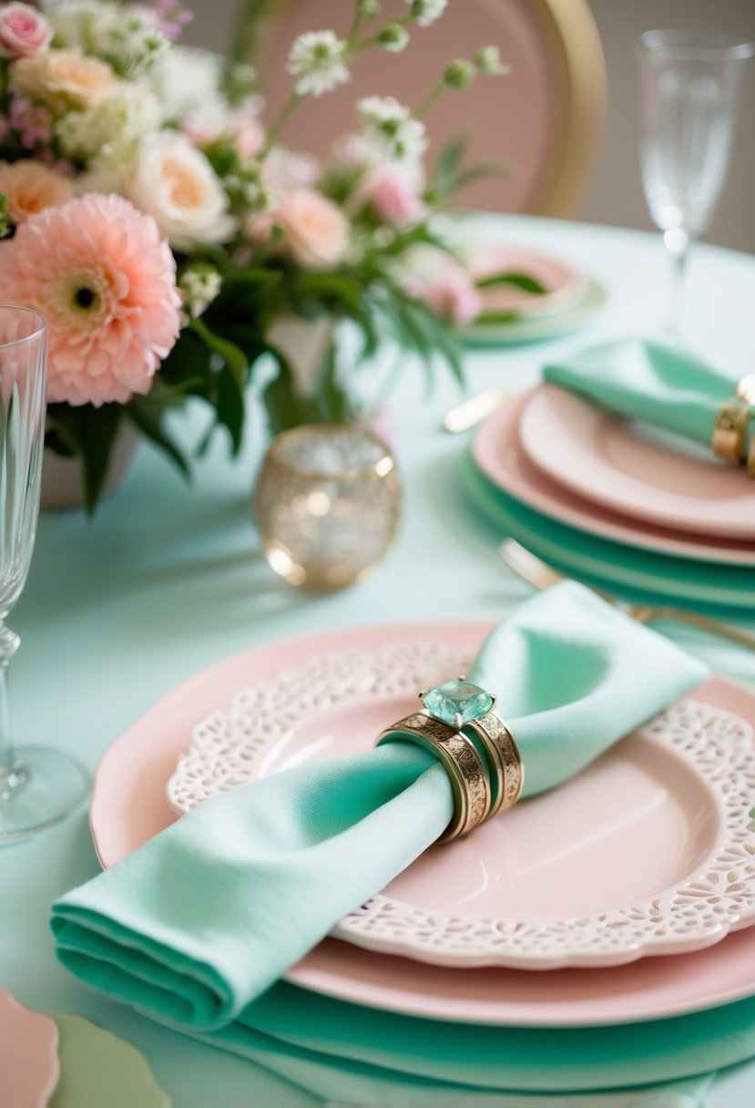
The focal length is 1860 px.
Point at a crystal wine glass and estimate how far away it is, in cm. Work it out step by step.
Position in the image: (688, 133)
Opposite edges: (672, 333), (694, 31)
Size in the image = √((694 - 672)² + (333 - 31)²) = 303 px
True size ≈ 17.8 cm
Distance from the camera = focal length × true size / size in the image = 1860 × 17.8 / 303 = 109.3 cm
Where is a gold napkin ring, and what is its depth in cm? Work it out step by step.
Position in the image: (466, 752)
Opposite edges: (436, 688), (496, 815)
Size in the image = √((496 - 436)² + (815 - 688)²) = 140 px
True size ≈ 5.5 cm
Distance from the camera = focal length × true size / size in the image = 1860 × 5.5 / 140 = 73.1 cm
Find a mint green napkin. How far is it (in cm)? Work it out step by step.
Position in the image: (349, 822)
Opposite edges: (83, 978), (658, 636)
Size in the image = √((658 - 83)² + (978 - 636)²) = 669 px
True size ≈ 25.0 cm
Distance from the camera = focal length × true size / size in the image = 1860 × 25.0 / 669 = 69.5 cm
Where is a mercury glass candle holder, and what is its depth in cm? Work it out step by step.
Position in the image: (327, 504)
Opposite edges: (316, 588), (338, 425)
Size in the image = √((338 - 316)² + (588 - 425)²) = 164 px
True size ≈ 7.9 cm
Distance from the camera = focal length × true size / size in the image = 1860 × 7.9 / 164 = 89.6 cm
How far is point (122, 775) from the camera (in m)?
0.756
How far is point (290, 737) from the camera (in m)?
0.781
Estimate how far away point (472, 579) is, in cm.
92.6
